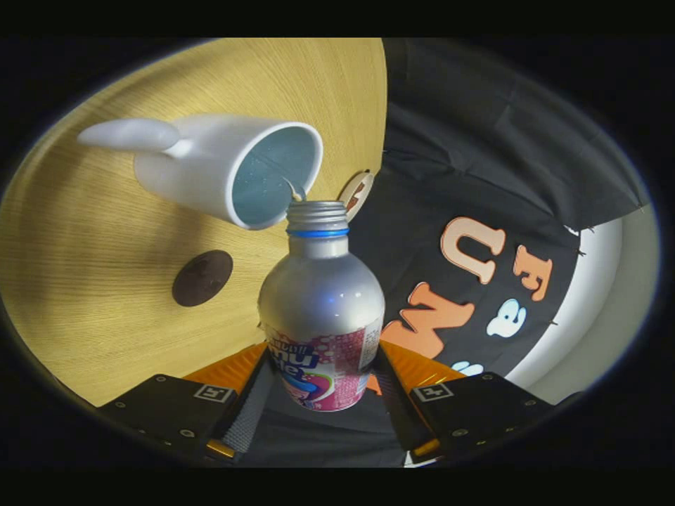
- more remote of point (x=402, y=169) and point (x=344, y=263): point (x=402, y=169)
- more remote of point (x=198, y=163) and point (x=275, y=332): point (x=275, y=332)
- more remote of point (x=433, y=191) and point (x=273, y=328): point (x=433, y=191)
- true distance point (x=344, y=263) to point (x=433, y=191): 83 cm
- point (x=335, y=362) z distance from camera: 10 cm
- 3D distance between point (x=402, y=169) and point (x=198, y=163): 87 cm
- point (x=335, y=362)–point (x=273, y=328) distance: 4 cm
